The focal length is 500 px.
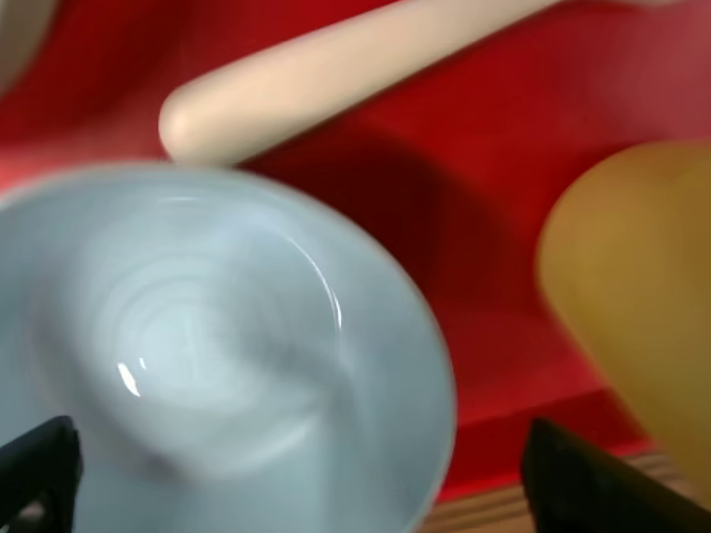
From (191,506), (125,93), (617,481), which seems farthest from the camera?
(191,506)

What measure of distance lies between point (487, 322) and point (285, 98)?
0.089 m

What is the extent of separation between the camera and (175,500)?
0.142 metres

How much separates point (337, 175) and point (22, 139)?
8.4 cm

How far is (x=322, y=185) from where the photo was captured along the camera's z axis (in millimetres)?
135

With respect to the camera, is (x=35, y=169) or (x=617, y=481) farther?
(x=35, y=169)

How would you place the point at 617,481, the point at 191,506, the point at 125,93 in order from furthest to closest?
the point at 191,506, the point at 125,93, the point at 617,481

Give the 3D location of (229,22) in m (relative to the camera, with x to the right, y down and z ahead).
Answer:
(-0.031, -0.060, 0.119)

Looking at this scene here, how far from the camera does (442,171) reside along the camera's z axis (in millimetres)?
138

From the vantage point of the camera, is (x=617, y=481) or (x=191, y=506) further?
(x=191, y=506)

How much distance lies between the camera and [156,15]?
11.6 centimetres

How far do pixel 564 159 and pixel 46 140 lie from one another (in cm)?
13.9

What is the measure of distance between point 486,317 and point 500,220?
3.0 cm

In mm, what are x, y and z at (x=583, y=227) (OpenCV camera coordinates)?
(54, -9, 123)

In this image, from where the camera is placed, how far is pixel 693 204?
3.72 inches

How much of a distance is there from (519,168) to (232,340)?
0.304 feet

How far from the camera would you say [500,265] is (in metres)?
0.149

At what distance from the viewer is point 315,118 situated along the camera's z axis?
119 millimetres

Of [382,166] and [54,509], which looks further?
[382,166]

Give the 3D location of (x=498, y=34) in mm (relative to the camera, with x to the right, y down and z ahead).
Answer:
(35, -58, 127)

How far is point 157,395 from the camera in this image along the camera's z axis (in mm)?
139

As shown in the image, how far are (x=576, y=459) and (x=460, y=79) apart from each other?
92mm

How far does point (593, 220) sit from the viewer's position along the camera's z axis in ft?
0.397
